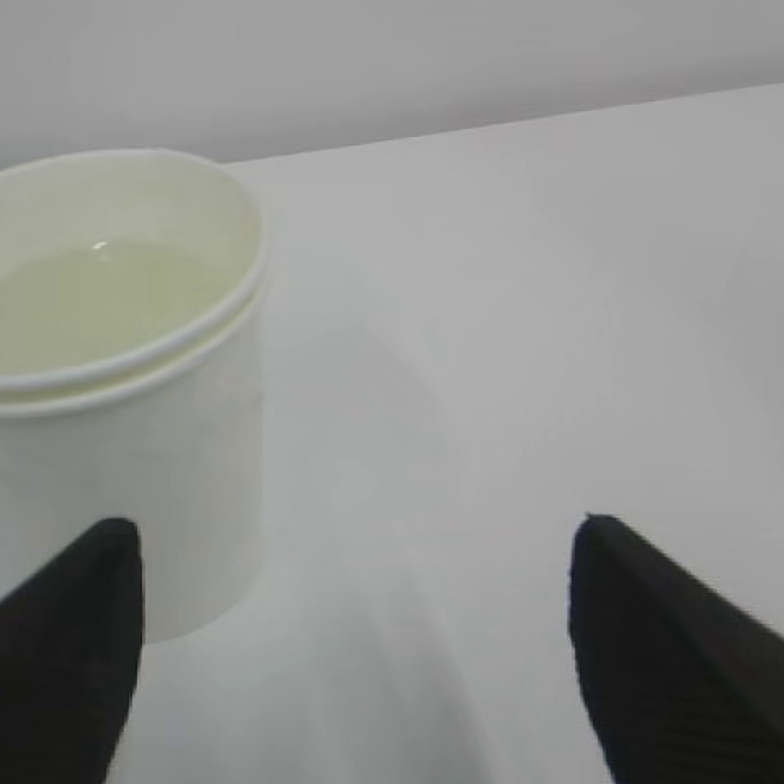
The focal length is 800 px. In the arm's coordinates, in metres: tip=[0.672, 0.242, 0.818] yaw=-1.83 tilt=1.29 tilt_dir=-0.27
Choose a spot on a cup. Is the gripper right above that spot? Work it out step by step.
Cup: pixel (142, 433)
Going straight down, the gripper lands at: (348, 765)
Gap right in the image ≈ -0.035 m
Gap up in the image ≈ 0.020 m
Image right, in the arm's axes = (cos(yaw), sin(yaw)) = (cos(-1.83), sin(-1.83)) = (-0.256, -0.967)
Image up, in the arm's axes = (-sin(yaw), cos(yaw)) = (0.967, -0.256)
Move = gap right * image right + gap up * image up = -0.035 * (-0.256, -0.967) + 0.020 * (0.967, -0.256) = (0.028, 0.029) m
Target = tip + move = (0.672, 0.242) + (0.028, 0.029) = (0.700, 0.271) m
Length of the move = sqrt(0.028^2 + 0.029^2) = 0.040 m
Lined up (within 0.02 m)? 0.040 >= 0.02, so no
